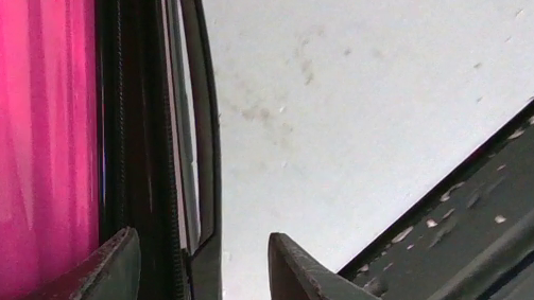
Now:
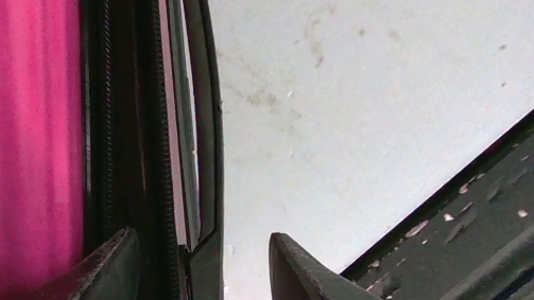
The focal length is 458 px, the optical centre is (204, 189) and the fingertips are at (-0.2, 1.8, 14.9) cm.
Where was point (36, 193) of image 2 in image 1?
[56, 197]
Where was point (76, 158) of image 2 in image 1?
[91, 166]
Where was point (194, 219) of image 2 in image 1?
[194, 224]
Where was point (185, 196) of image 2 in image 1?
[185, 203]
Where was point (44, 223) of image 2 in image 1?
[62, 224]
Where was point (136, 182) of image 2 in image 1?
[143, 190]
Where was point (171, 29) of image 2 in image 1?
[172, 48]
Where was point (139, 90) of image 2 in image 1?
[147, 106]
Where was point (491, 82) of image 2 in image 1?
[468, 97]
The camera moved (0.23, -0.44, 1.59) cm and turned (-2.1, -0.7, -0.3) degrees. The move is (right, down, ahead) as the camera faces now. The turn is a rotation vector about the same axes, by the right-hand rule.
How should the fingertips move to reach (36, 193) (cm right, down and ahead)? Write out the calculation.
In image 1: (56, 197)
Lens distortion: small
Without the rotation = (56, 197) rotated by (2.1, 0.7, 0.3) degrees = (62, 179)
Parallax in x = 62 − 36 = 26 px
Pixels from centre = 62 − 204 = -142 px
Depth = (focal length × move right − pixels from centre × move ahead) / parallax = (458 × 0.23 − (-142) × 1.59) / 26 = (105.34 − (-225.78)) / 26 = 331.12 / 26 = 12.7 cm
Right of the camera = (x − centre x) × depth / focal length = (36 − 204) × 12.7 / 458 = -4.7 cm
Down from the camera = (y − centre y) × depth / focal length = (193 − 189) × 12.7 / 458 = 0.1 cm
Offset = (right, down, depth) − fingertips = (-4.7, 0.1, 12.7) − (-0.2, 1.8, 14.9) = (-4.5, -1.7, -2.2) cm
Between the fingers? no
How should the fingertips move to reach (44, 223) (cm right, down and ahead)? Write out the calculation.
In image 1: (62, 224)
Lens distortion: small
Without the rotation = (62, 224) rotated by (2.1, 0.7, 0.3) degrees = (68, 206)
Parallax in x = 68 − 44 = 24 px
Pixels from centre = 68 − 204 = -136 px
Depth = (focal length × move right − pixels from centre × move ahead) / parallax = (458 × 0.23 − (-136) × 1.59) / 24 = (105.34 − (-216.24)) / 24 = 321.58 / 24 = 13.4 cm
Right of the camera = (x − centre x) × depth / focal length = (44 − 204) × 13.4 / 458 = -4.7 cm
Down from the camera = (y − centre y) × depth / focal length = (223 − 189) × 13.4 / 458 = 1.0 cm
Offset = (right, down, depth) − fingertips = (-4.7, 1.0, 13.4) − (-0.2, 1.8, 14.9) = (-4.5, -0.8, -1.5) cm
Between the fingers? maybe
